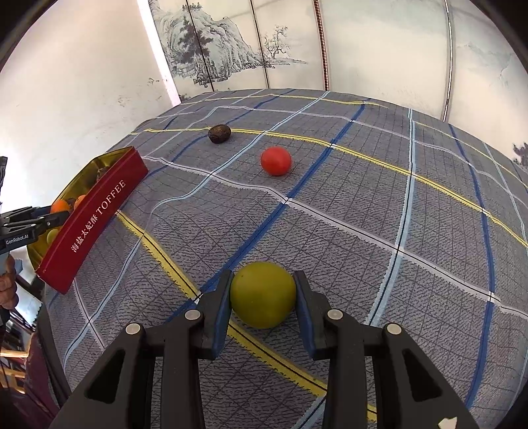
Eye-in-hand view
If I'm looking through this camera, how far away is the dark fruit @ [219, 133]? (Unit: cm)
I'd estimate 27.7 cm.
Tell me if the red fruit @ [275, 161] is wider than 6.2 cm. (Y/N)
N
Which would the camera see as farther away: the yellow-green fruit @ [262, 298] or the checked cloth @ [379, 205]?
the checked cloth
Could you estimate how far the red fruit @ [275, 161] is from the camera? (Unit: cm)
The camera is 19.3 cm from the red fruit @ [275, 161].
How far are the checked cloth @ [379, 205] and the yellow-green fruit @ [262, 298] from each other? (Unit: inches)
Roughly 5.2 in in a straight line.
